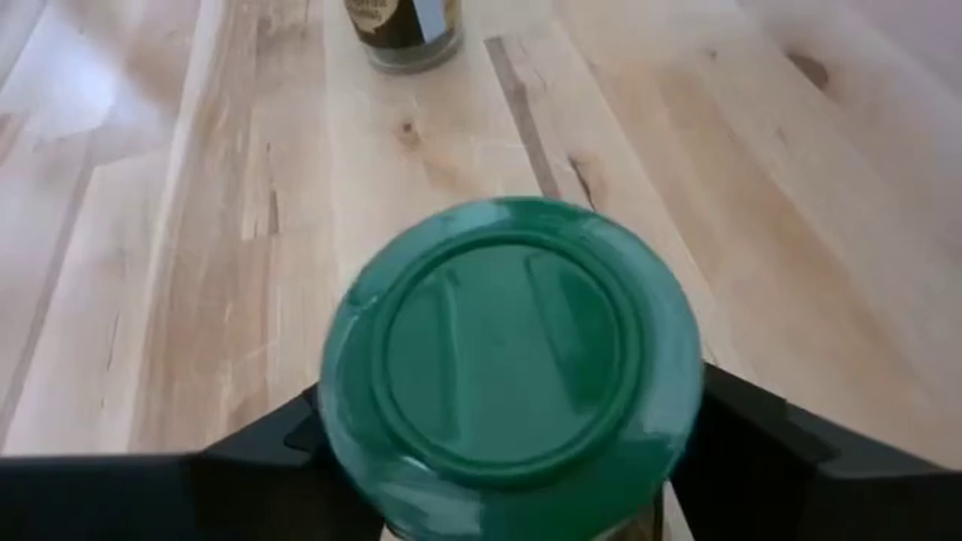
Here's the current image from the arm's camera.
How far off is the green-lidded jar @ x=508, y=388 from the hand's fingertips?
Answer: 1.7in.
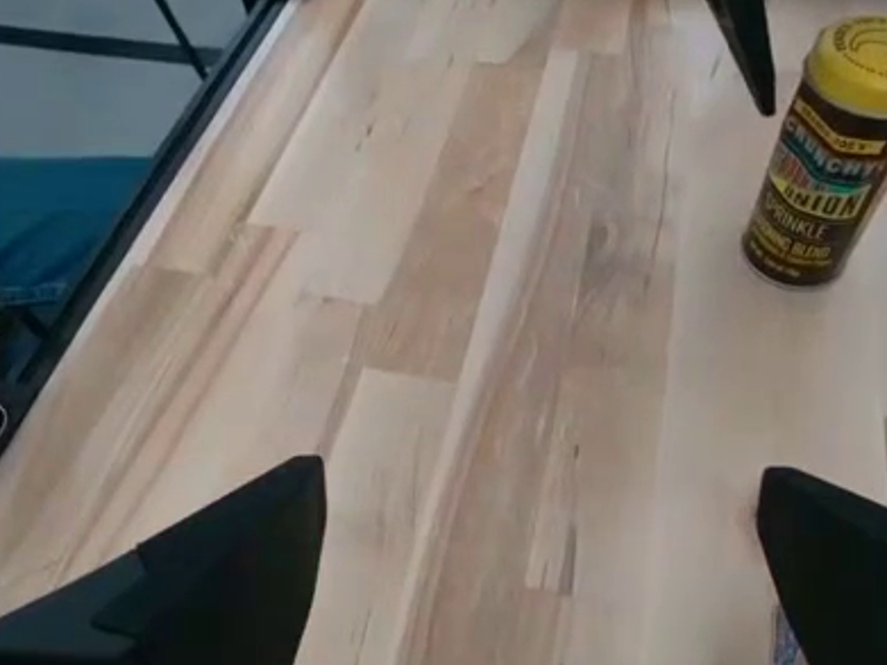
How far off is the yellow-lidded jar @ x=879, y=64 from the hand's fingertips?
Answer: 9.3in.
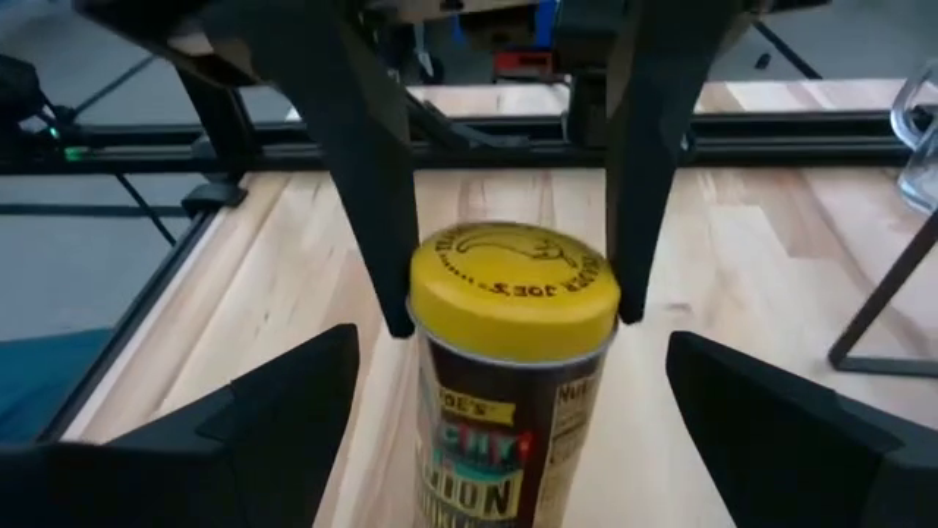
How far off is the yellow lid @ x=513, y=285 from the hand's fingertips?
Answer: 0.8in.
